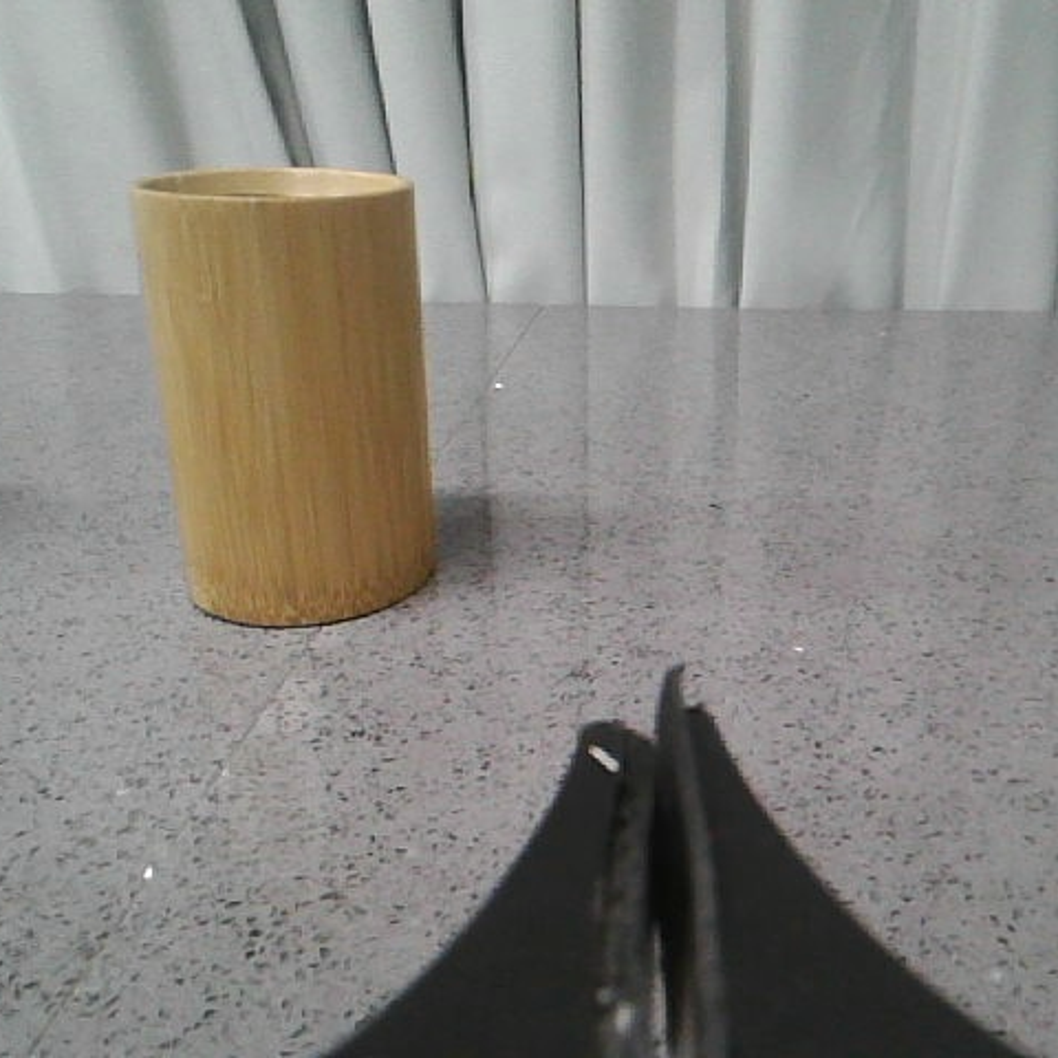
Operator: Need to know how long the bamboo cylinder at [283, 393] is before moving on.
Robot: Roughly 5.9 inches.
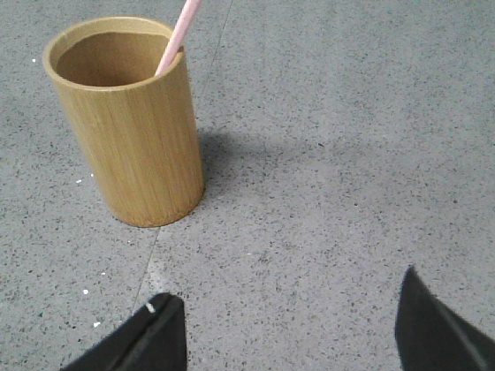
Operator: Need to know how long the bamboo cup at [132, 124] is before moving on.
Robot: Roughly 5.8 inches.
